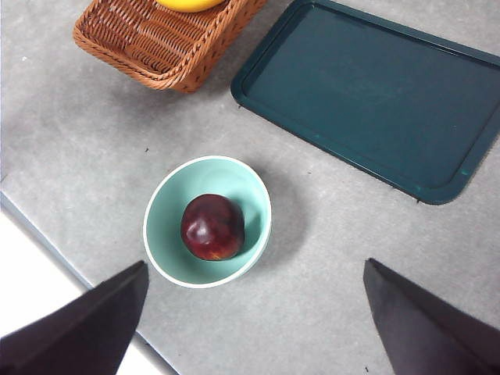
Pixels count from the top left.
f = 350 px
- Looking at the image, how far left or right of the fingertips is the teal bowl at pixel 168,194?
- Something like 0.085 metres left.
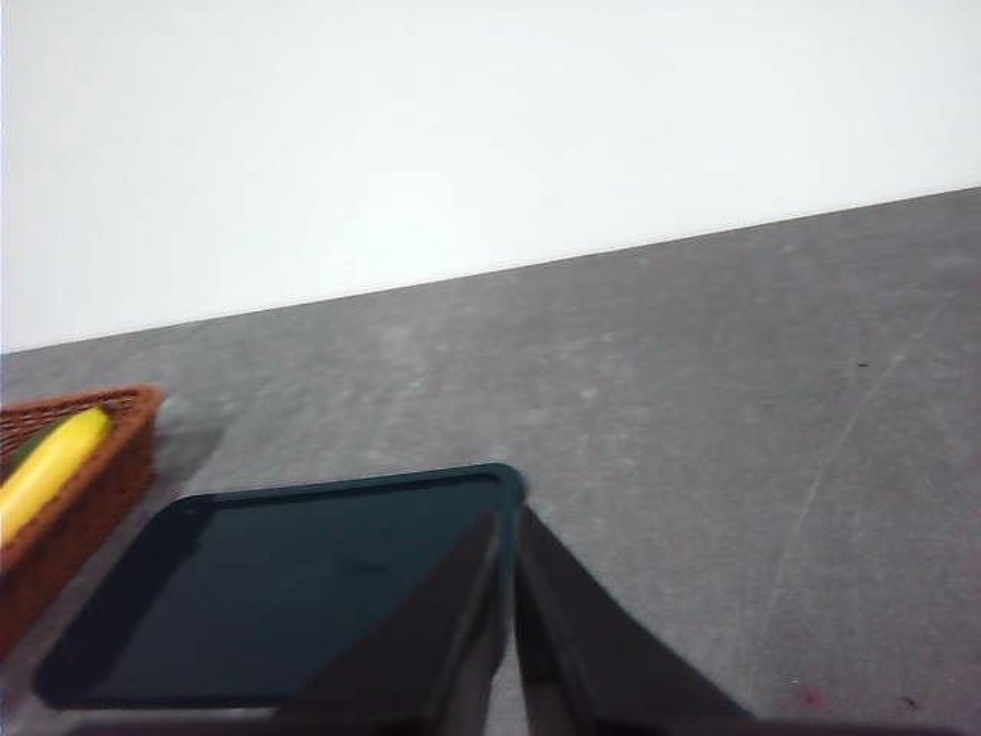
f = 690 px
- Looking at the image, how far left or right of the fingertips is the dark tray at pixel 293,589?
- Something like 0.122 metres left.
